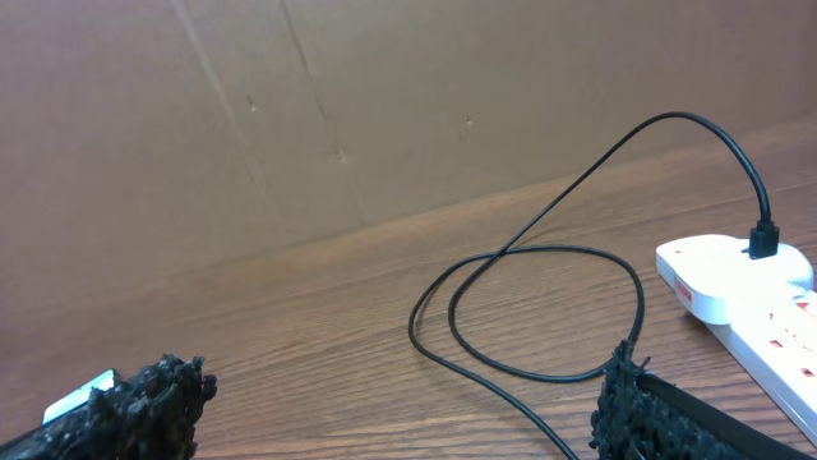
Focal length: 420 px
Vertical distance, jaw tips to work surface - 0.186 m
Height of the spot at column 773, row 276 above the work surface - 0.053 m
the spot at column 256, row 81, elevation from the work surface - 0.252 m
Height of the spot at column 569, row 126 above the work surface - 0.068 m
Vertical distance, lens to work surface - 0.255 m
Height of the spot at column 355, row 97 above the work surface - 0.190 m
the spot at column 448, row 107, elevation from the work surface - 0.140 m
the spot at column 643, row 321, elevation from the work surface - 0.000 m
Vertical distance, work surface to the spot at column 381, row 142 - 0.120 m
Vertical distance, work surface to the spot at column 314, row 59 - 0.255 m
